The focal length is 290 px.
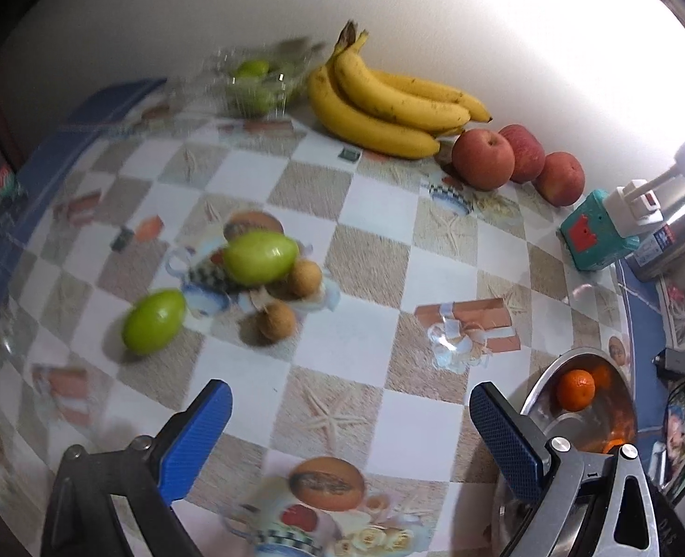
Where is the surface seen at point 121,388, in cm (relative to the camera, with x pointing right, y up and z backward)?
(-17.3, -8.1, -16.1)

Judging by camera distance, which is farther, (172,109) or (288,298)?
(172,109)

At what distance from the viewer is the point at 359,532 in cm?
14.2

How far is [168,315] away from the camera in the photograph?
0.167 meters

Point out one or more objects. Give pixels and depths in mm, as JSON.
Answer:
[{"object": "green fruit", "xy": [154, 322], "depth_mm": 159}]

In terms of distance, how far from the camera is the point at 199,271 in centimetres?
21.3

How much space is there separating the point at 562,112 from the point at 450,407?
1.443ft

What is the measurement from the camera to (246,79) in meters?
0.265

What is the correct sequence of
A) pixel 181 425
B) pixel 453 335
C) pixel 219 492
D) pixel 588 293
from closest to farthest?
pixel 181 425
pixel 219 492
pixel 453 335
pixel 588 293

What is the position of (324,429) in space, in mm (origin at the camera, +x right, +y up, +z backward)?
(-13, -102, -175)

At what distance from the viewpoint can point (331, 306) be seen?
0.215 metres

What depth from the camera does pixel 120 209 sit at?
22.8 centimetres

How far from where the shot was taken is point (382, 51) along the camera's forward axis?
30.8 centimetres

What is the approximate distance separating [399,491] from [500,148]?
33.9 centimetres

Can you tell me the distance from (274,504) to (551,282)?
336 mm

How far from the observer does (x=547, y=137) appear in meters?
0.323

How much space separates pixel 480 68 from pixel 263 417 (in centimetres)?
47.4

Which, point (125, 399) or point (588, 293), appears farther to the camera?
point (588, 293)
